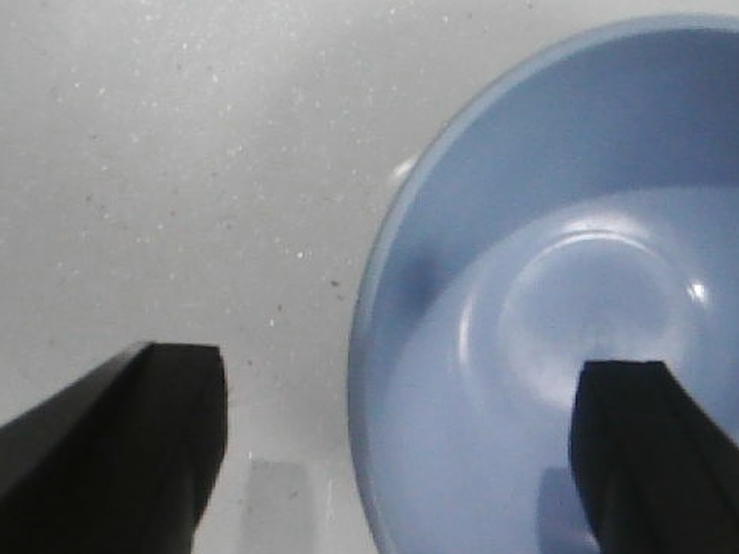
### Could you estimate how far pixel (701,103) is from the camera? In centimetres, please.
I'd say 16.1 cm.

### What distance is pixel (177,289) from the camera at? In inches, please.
It's roughly 7.4 in from the lens.

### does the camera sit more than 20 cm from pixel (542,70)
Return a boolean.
False

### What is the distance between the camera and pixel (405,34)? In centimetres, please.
I'd estimate 19.1 cm.

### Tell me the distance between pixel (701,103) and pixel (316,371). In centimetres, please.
About 11.1 cm, straight-line.

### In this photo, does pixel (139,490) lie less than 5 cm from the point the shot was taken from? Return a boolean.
False

